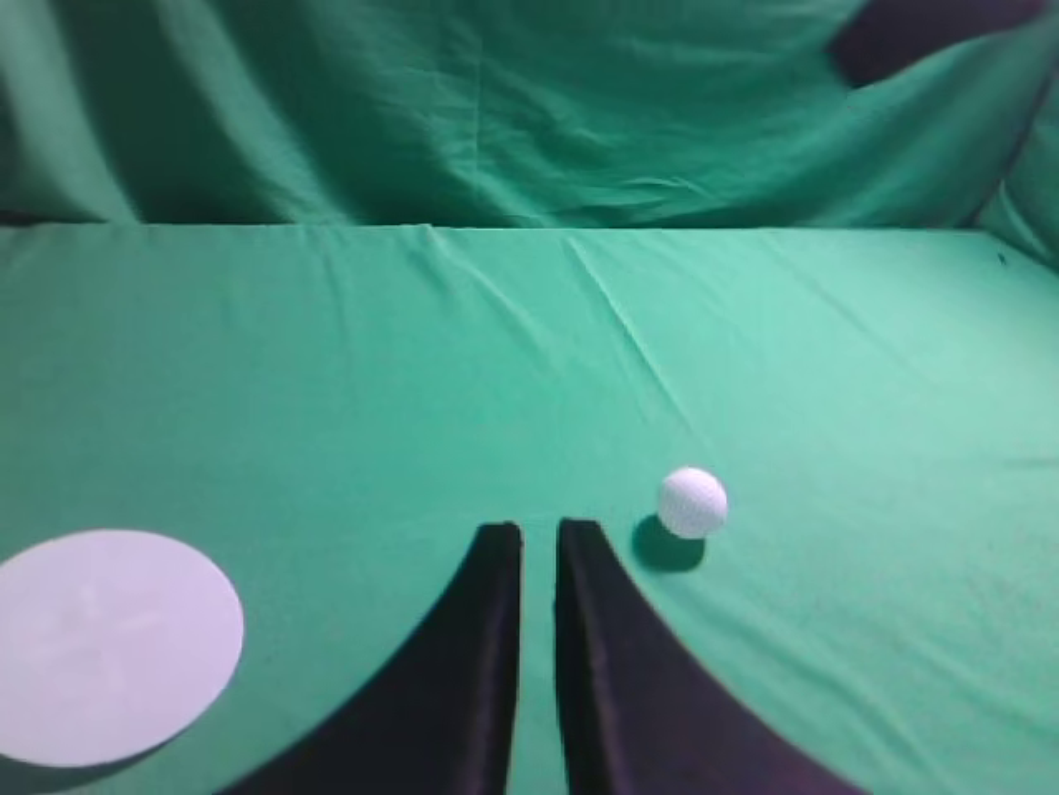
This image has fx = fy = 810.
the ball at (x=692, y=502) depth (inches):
18
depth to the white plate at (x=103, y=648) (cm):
36
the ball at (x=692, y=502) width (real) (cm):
4
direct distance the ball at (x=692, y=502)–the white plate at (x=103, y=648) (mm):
295
